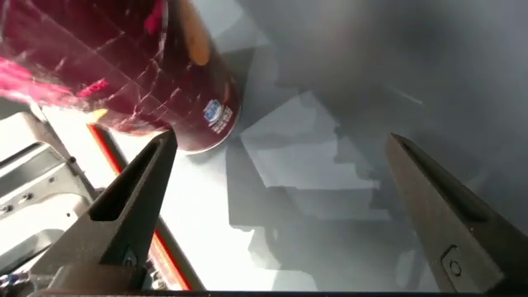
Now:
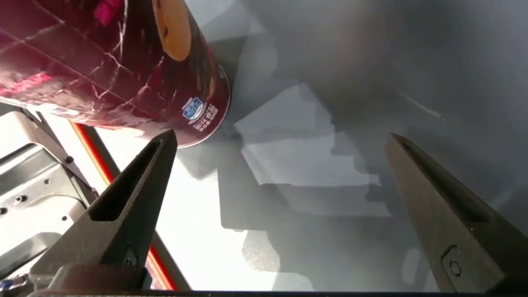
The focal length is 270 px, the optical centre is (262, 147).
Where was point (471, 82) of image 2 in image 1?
[464, 93]
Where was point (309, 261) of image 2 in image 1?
[313, 259]
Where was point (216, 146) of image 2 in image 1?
[228, 149]
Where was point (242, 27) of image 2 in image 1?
[251, 39]
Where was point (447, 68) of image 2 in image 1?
[442, 79]
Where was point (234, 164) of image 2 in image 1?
[243, 167]
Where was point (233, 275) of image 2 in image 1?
[240, 273]
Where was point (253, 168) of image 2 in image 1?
[261, 171]
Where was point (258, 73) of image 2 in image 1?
[266, 82]
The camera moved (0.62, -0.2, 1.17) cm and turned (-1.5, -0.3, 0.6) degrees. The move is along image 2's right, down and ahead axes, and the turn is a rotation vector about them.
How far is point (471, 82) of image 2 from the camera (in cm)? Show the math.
Match in image 1: (464, 93)
Lens distortion: small
Corrected for the turn = (464, 93) rotated by (1.5, 0.3, -0.6) degrees = (467, 83)
Parallax in x = 467 - 471 = -4 px, too small to triangulate
Depth by eye ~ 16.7 cm
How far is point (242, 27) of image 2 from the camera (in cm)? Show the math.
Match in image 1: (251, 39)
Lens distortion: small
Corrected for the turn = (251, 39) rotated by (1.5, 0.3, -0.6) degrees = (251, 31)
Parallax in x = 251 - 242 = 9 px, too small to triangulate
Depth by eye ~ 19.9 cm
